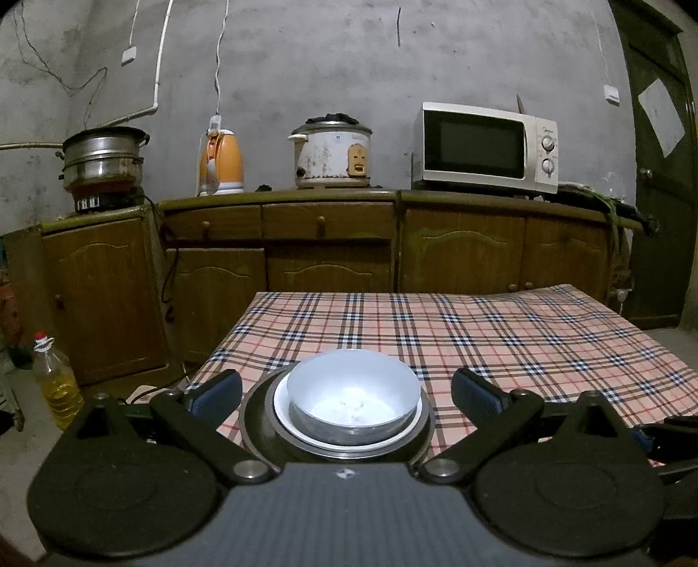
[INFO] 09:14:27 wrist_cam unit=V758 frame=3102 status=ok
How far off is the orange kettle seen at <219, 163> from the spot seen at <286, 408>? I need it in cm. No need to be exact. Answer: Roughly 91cm
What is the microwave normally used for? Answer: heating food
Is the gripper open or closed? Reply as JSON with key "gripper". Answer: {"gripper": "open"}
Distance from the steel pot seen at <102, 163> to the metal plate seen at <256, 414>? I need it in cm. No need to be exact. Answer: Roughly 99cm
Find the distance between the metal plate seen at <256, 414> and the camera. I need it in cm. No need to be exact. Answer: Roughly 32cm
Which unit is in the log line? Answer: V758
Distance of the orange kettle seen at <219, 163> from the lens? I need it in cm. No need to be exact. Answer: Roughly 93cm
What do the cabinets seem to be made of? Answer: wood
